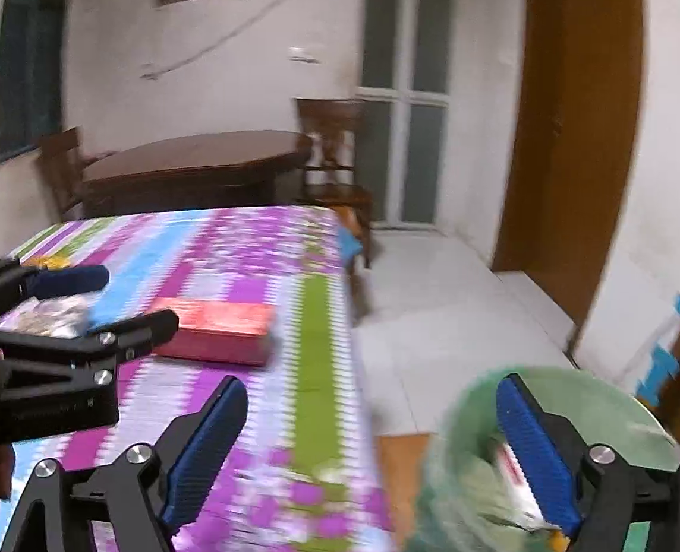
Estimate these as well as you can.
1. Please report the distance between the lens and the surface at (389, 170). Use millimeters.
~2439 mm
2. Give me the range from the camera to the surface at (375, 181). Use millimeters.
~2469 mm
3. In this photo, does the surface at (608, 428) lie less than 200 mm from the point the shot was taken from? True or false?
false
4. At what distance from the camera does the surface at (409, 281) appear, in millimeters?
~1984 mm
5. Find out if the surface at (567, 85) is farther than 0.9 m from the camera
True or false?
true
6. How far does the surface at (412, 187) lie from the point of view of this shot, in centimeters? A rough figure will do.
~251 cm
